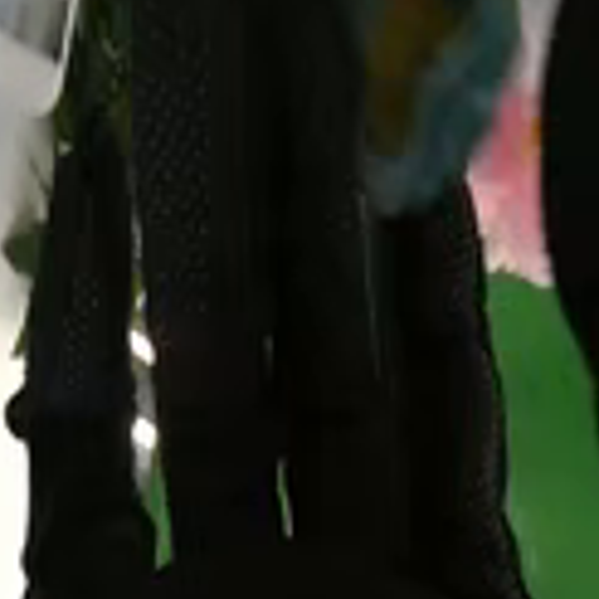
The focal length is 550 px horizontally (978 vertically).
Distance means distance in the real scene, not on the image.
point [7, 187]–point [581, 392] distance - 9 ft
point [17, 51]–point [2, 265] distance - 2 ft
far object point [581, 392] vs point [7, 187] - Point [7, 187]
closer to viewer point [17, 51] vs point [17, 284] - Point [17, 51]
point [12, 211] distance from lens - 9 ft
